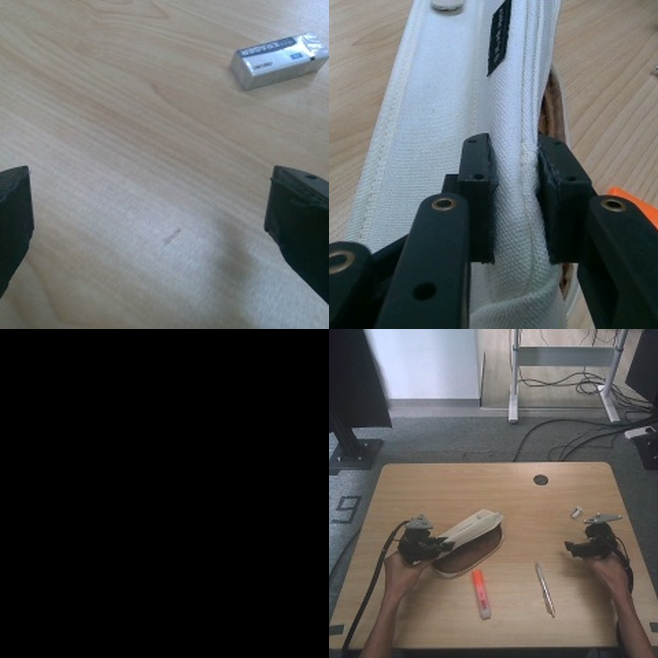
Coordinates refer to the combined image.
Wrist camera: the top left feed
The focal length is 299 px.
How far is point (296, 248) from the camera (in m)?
0.081
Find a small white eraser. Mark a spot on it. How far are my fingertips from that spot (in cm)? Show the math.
Where the fingertips would meet: pixel (146, 181), depth ≈ 11.2 cm
Small white eraser: pixel (280, 59), depth ≈ 14.3 cm
Forward = object depth - fingertip depth = 14.3 - 11.2 = 3.1 cm
Right of the fingertips ≈ 6.7 cm
Down from the fingertips ≈ -5.7 cm
Total distance = sqrt(forward^2 + right^2 + down^2) = sqrt(3.1^2 + 6.7^2 + (-5.7)^2) = 9.3 cm
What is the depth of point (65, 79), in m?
0.155
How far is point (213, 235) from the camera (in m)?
0.118
